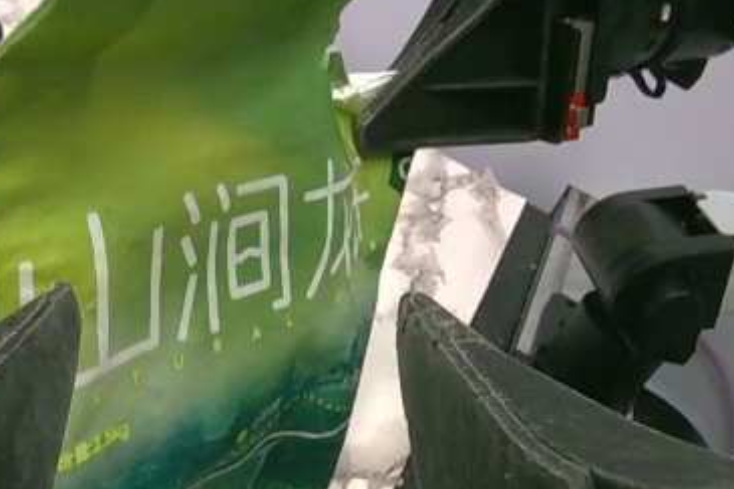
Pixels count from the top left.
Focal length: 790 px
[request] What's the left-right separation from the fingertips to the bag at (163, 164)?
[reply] 1.9 centimeters to the left
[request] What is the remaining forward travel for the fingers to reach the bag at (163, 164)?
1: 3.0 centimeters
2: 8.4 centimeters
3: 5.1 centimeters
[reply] 3
